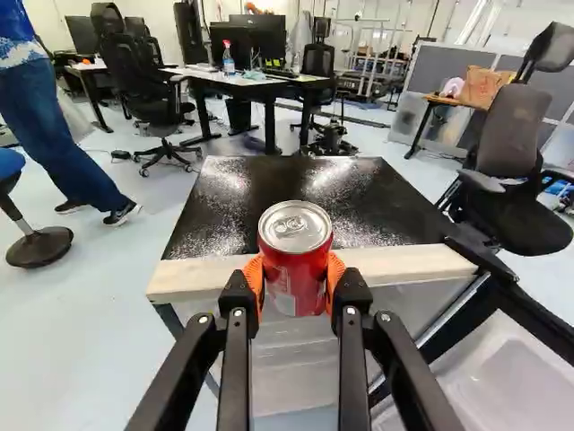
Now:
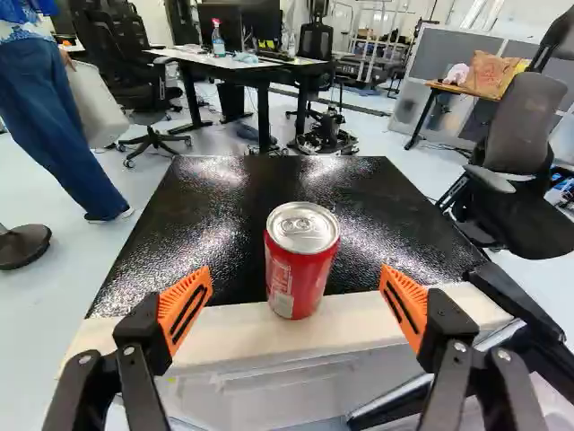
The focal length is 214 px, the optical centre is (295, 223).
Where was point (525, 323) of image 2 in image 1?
[490, 273]
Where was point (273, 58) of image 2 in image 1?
[279, 76]
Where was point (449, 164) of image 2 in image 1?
[449, 172]
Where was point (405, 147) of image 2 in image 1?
[405, 156]
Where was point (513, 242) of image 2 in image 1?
[506, 240]
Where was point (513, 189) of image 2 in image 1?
[503, 190]
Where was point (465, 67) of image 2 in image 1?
[460, 81]
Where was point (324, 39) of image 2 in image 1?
[326, 57]
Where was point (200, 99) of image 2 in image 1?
[209, 113]
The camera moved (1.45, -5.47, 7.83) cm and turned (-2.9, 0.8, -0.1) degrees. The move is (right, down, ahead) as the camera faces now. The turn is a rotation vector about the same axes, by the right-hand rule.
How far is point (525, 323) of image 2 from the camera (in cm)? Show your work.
Same point in image 1: (490, 273)
Lens distortion: too large to triangulate
Estimated depth ≈ 22.3 cm
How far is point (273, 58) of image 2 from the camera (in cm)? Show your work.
Same point in image 1: (279, 76)
Lens distortion: small
Corrected for the turn = (279, 76) rotated by (2.9, -0.8, 0.1) degrees = (276, 59)
Shift in x = 276 - 273 = 3 px, too small to triangulate
Estimated depth ≈ 175.3 cm
